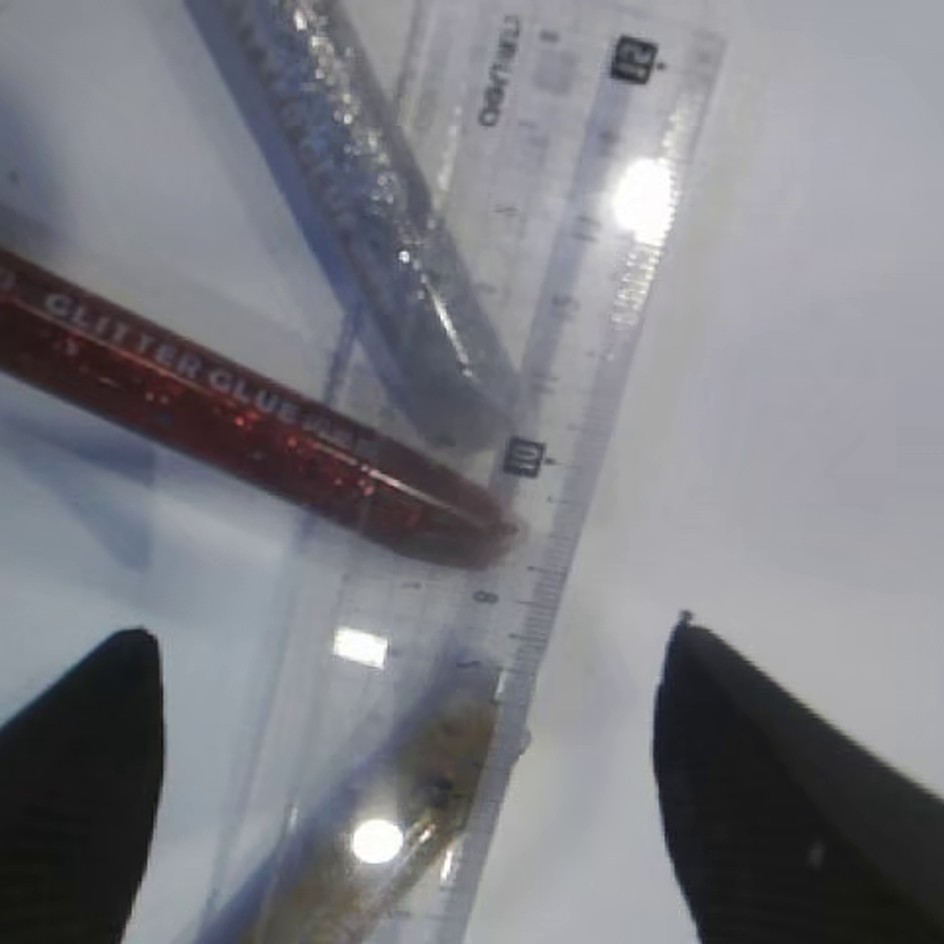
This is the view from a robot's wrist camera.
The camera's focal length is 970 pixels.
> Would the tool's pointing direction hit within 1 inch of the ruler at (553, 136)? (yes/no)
no
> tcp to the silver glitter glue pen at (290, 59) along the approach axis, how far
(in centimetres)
2.4 centimetres
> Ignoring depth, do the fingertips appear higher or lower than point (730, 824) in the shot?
higher
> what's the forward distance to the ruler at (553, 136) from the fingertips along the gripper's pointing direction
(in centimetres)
3.3 centimetres
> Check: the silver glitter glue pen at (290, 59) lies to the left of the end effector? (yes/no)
yes
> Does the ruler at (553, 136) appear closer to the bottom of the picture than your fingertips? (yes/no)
no
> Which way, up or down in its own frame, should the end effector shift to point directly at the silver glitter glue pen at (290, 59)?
up
